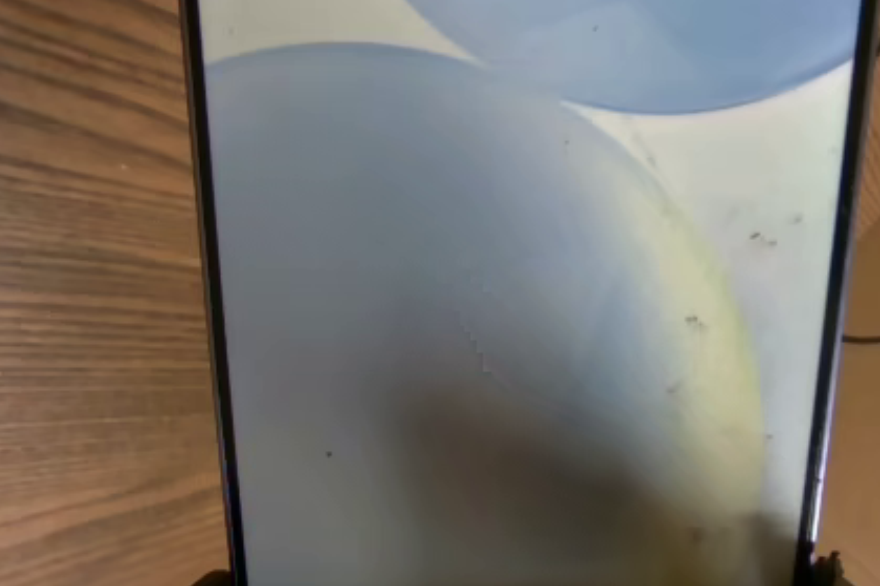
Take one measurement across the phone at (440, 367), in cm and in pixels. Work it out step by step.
Actual size ≈ 7.5 cm
Endpoints: (215, 367), (834, 367)
Apparent size = 834 − 215 = 619 px
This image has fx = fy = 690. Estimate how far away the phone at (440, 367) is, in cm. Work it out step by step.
Distance from the camera = focal length × actual size ÷ apparent size = 690 × 7.5 ÷ 619 = 8.4 cm
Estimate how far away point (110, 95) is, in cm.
15.1
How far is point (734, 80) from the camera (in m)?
0.074
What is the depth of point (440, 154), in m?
0.076
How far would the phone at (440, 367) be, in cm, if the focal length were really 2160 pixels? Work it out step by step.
Distance from the camera = focal length × actual size ÷ apparent size = 2160 × 7.5 ÷ 619 = 26.2 cm
